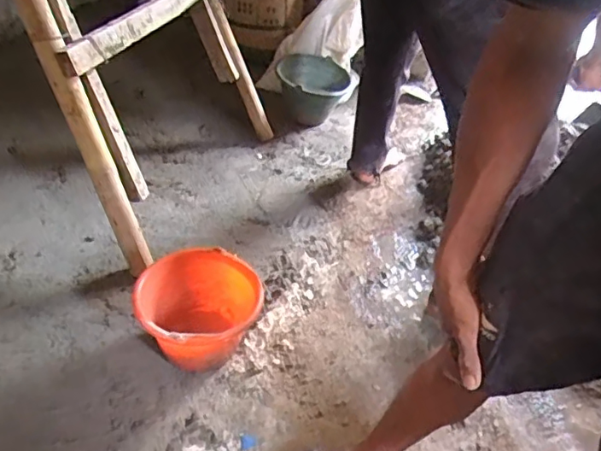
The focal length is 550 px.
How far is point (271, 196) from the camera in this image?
64.64 inches

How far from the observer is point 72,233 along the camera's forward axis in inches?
57.17

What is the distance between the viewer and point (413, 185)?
1.78 m

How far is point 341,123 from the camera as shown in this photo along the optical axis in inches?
80.10

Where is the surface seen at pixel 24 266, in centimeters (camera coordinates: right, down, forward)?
(-66.8, 10.0, 134.0)

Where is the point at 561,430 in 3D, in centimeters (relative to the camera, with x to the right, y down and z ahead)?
(54.7, 42.9, 116.2)

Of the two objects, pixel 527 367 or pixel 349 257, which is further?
pixel 349 257

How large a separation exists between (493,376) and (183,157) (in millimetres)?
1334

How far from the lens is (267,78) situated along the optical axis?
81.05 inches

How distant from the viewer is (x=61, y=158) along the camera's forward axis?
1799mm

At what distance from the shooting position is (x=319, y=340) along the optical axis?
1262 mm

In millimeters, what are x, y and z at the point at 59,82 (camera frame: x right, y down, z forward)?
(-476, -282, 1092)

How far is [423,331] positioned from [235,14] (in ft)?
4.65

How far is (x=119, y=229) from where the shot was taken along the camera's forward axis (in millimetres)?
1299

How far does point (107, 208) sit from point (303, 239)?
20.41 inches

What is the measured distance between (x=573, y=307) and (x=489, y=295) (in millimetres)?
83

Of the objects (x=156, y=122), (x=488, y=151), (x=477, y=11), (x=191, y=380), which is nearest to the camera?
(x=488, y=151)

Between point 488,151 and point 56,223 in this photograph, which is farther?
point 56,223

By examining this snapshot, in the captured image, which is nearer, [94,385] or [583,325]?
[583,325]

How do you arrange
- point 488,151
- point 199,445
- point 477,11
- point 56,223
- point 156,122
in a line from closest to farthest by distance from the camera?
point 488,151, point 477,11, point 199,445, point 56,223, point 156,122

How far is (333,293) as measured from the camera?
1373 mm

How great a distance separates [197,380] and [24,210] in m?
0.72

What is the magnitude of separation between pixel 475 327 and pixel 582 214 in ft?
0.56
